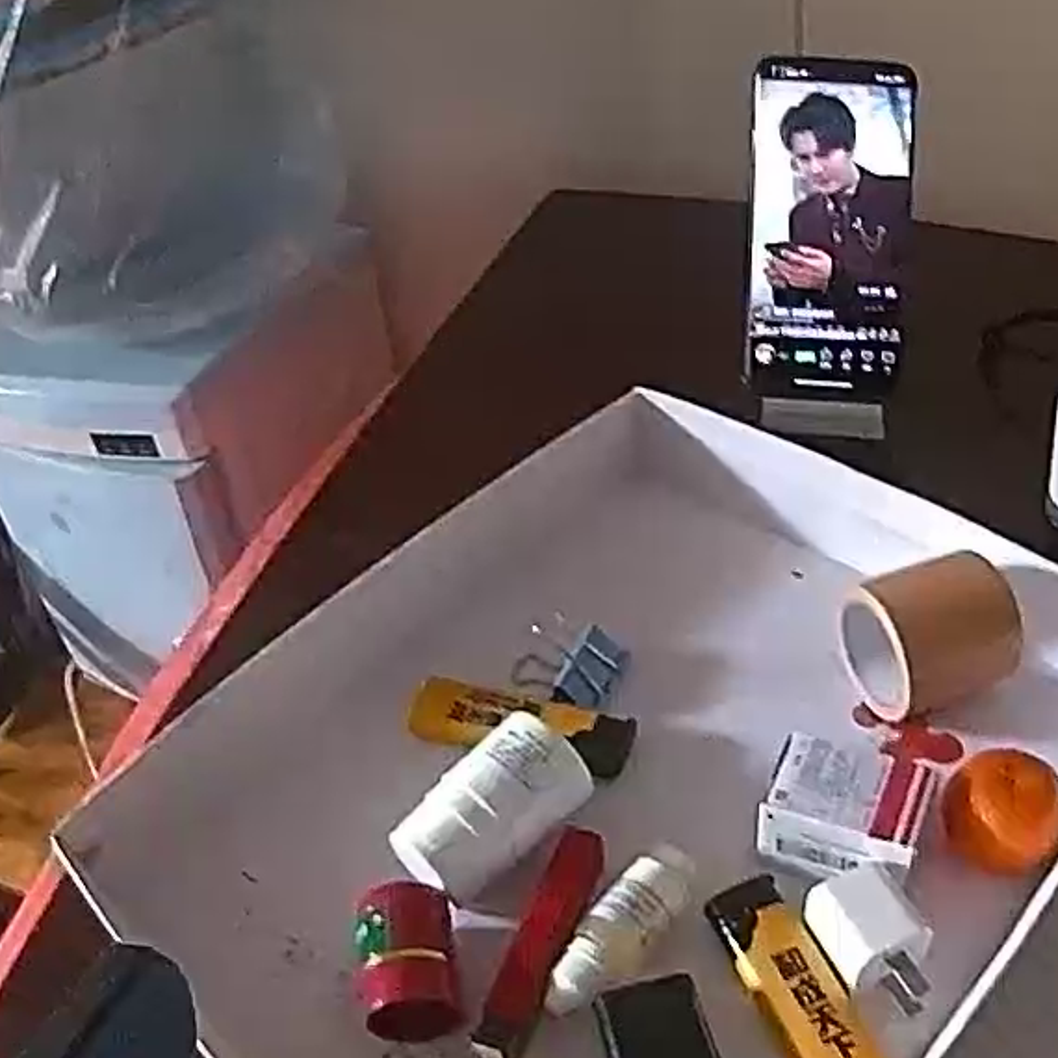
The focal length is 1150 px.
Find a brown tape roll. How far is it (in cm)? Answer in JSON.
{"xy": [932, 630], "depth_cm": 37.1}
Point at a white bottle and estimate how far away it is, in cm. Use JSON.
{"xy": [643, 899], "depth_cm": 33.2}
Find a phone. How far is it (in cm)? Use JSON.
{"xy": [828, 119], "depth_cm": 47.8}
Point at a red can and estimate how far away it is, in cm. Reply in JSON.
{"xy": [405, 923], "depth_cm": 31.8}
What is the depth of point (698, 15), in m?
0.67
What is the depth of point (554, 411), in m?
0.55
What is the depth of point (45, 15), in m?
0.51
